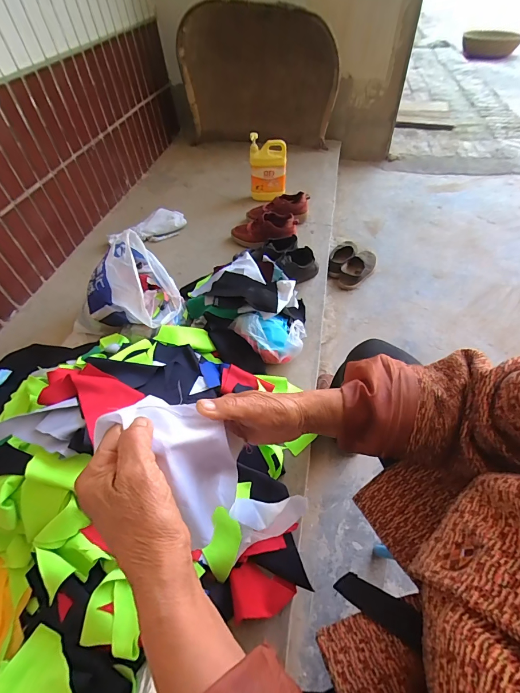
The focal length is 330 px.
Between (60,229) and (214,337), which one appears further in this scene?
(60,229)

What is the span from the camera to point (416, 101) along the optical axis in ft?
7.16

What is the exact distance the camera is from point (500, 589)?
7.39 inches

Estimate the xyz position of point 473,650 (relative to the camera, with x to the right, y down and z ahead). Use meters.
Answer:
(0.110, 0.157, 0.169)

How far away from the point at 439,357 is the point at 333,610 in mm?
753

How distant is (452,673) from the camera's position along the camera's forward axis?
0.561 feet

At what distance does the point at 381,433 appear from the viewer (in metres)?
0.34

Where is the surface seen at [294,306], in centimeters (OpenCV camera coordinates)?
(10.1, -11.9, 96.6)

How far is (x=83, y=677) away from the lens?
18.59 inches

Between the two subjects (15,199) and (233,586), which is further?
(15,199)

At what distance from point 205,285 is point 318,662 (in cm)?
88.8

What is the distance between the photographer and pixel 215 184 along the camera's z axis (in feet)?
4.63

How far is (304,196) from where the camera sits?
120.4cm

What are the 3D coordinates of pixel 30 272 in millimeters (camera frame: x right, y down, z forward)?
(-715, -229, 1018)

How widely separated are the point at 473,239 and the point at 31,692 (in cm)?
174.5

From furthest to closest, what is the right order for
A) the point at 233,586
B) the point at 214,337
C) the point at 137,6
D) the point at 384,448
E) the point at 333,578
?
the point at 137,6
the point at 214,337
the point at 333,578
the point at 233,586
the point at 384,448

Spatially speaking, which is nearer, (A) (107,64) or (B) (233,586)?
(B) (233,586)

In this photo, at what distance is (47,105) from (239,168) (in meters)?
0.74

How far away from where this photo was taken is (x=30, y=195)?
3.176 ft

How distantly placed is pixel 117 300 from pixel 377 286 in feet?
2.89

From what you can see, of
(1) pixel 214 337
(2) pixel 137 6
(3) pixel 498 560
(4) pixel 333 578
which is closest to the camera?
(3) pixel 498 560

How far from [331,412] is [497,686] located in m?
0.21

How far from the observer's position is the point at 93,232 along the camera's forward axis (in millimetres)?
1250
